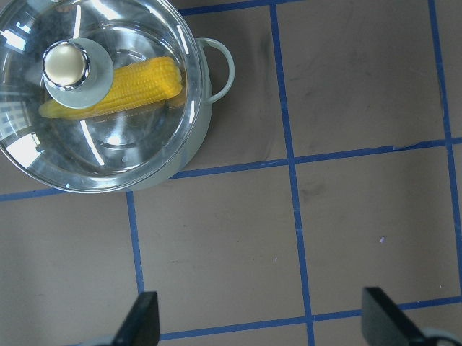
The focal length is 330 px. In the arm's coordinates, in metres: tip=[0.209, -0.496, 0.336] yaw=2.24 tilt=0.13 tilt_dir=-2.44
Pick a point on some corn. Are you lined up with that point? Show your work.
Corn: pixel (148, 82)
Going straight down, the gripper lands at: (243, 220)
Gap right in the picture ~ -0.111 m
Gap up in the picture ~ 0.176 m
Picture right, in the arm's axes = (cos(yaw), sin(yaw)) = (cos(2.24), sin(2.24)) = (-0.620, 0.784)
Picture up, in the arm's axes = (-sin(yaw), cos(yaw)) = (-0.784, -0.620)
Move = gap right * picture right + gap up * picture up = -0.111 * (-0.620, 0.784) + 0.176 * (-0.784, -0.620) = (-0.069, -0.196) m
Target = tip + move = (0.209, -0.496) + (-0.069, -0.196) = (0.140, -0.692) m
Distance to move = sqrt((-0.069)**2 + (-0.196)**2) = 0.208 m
Lined up (within 0.02 m)? 0.208 >= 0.02, so no
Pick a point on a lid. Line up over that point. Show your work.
Lid: pixel (65, 50)
Going straight down, the gripper lands at: (243, 220)
Gap right in the picture ~ -0.159 m
Gap up in the picture ~ 0.175 m
Picture right, in the arm's axes = (cos(yaw), sin(yaw)) = (cos(2.24), sin(2.24)) = (-0.620, 0.784)
Picture up, in the arm's axes = (-sin(yaw), cos(yaw)) = (-0.784, -0.620)
Move = gap right * picture right + gap up * picture up = -0.159 * (-0.620, 0.784) + 0.175 * (-0.784, -0.620) = (-0.039, -0.233) m
Target = tip + move = (0.209, -0.496) + (-0.039, -0.233) = (0.170, -0.729) m
Distance to move = sqrt((-0.039)**2 + (-0.233)**2) = 0.236 m
Lined up before moving (within 0.02 m)? 0.236 >= 0.02, so no
